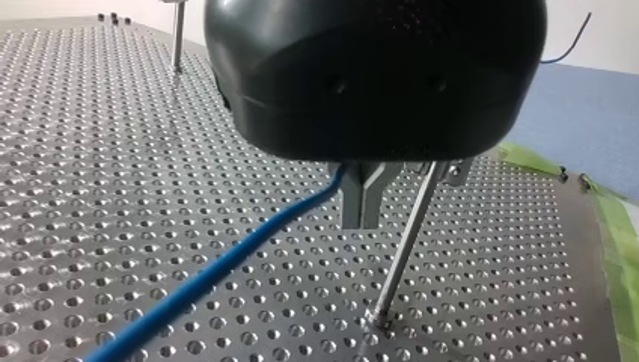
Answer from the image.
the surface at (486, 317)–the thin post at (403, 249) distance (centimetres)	10.0
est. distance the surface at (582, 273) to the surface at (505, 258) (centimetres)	7.1
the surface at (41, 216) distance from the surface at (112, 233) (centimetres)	4.6
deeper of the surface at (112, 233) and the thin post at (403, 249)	surface at (112, 233)
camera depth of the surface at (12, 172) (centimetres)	33.6
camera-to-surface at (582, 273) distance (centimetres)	40.2
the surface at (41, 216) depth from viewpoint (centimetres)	29.9
